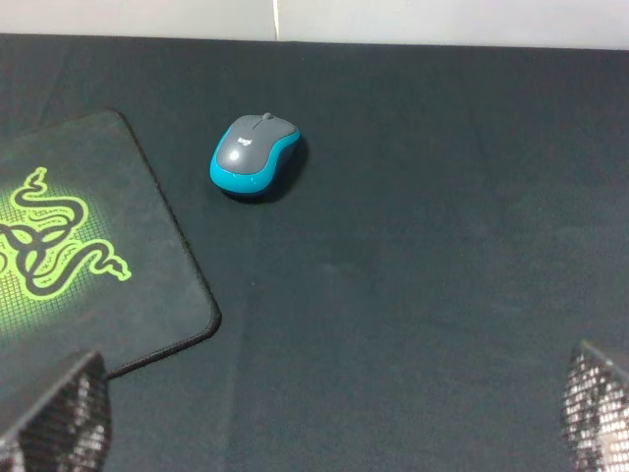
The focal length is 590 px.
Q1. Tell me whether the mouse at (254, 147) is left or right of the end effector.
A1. left

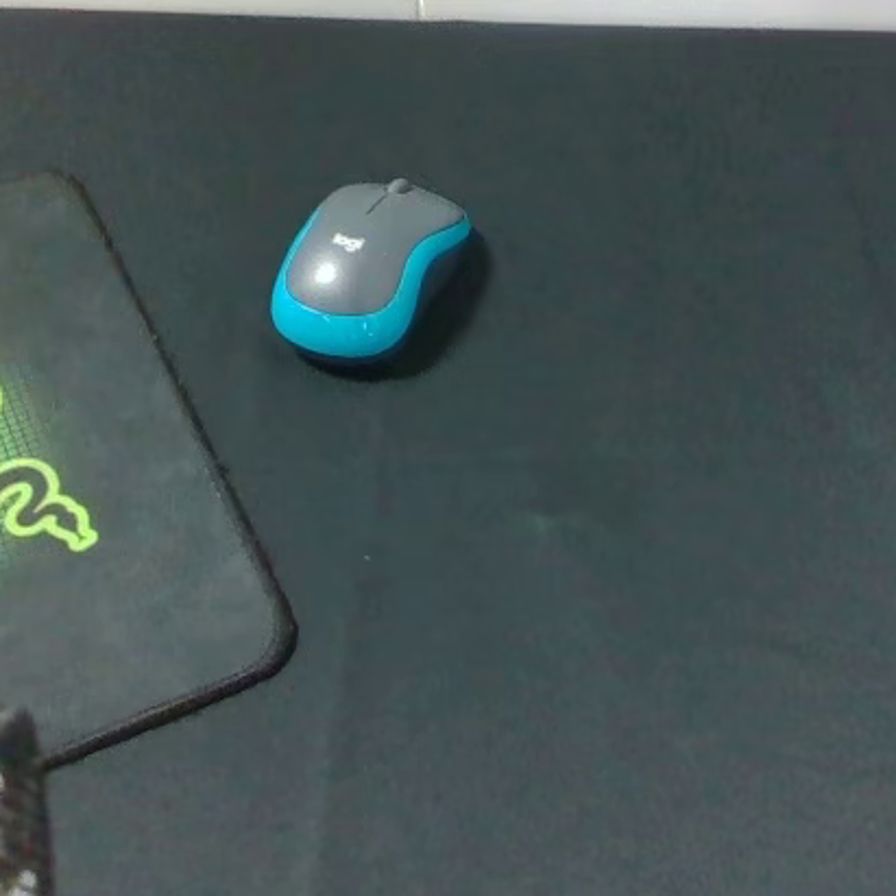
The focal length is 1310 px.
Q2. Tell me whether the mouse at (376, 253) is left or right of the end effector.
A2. left

